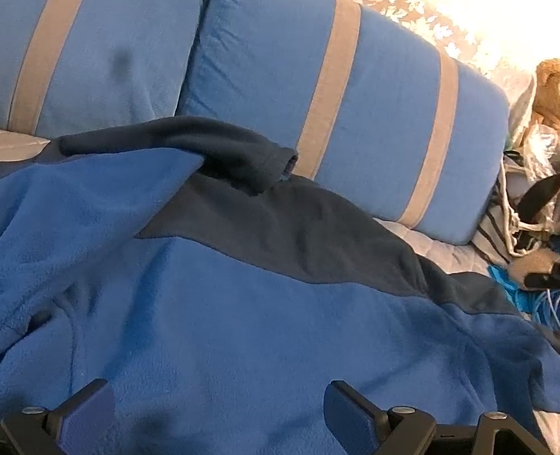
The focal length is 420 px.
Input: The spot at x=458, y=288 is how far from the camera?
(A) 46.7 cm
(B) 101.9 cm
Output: A
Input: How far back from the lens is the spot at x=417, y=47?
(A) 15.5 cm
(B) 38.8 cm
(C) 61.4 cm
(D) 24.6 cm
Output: C
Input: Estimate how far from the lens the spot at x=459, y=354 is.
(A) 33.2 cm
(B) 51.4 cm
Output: A
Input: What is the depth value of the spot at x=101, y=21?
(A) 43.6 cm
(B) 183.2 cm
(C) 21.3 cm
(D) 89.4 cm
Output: A
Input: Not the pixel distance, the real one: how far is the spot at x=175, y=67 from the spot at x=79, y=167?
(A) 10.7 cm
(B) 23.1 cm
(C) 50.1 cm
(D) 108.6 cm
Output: B
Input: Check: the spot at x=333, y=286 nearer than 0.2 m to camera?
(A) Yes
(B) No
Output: B
